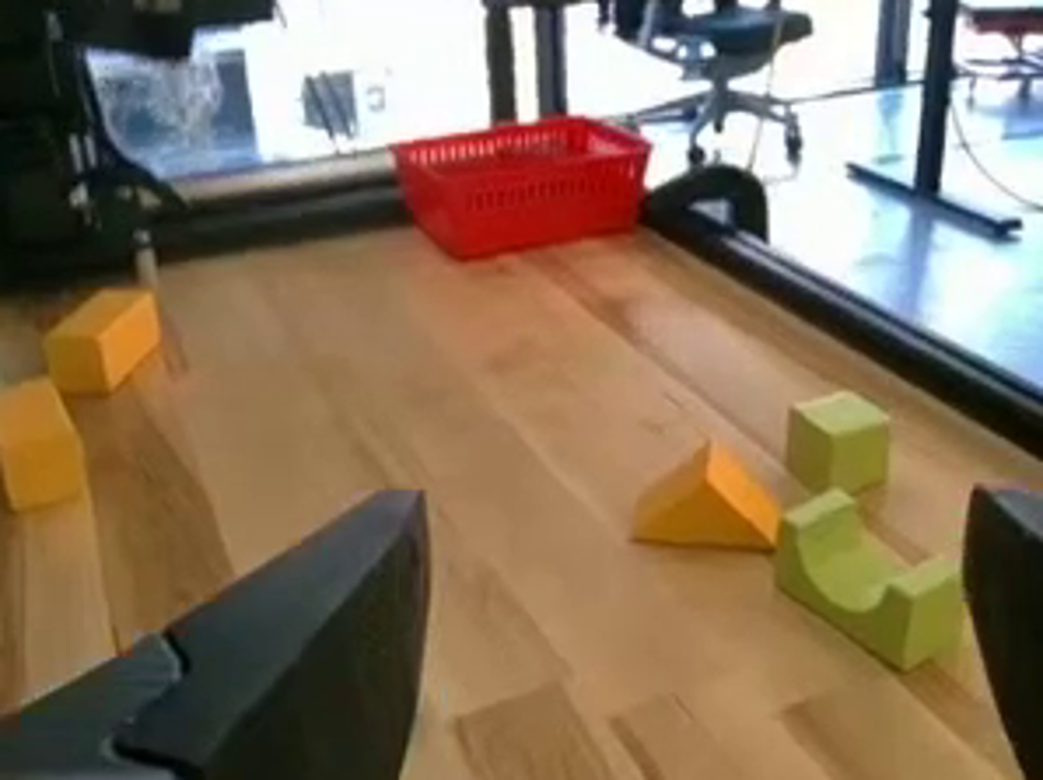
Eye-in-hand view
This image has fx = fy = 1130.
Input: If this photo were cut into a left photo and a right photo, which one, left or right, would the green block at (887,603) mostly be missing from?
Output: Left
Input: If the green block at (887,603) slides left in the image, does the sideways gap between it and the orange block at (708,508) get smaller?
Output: Yes
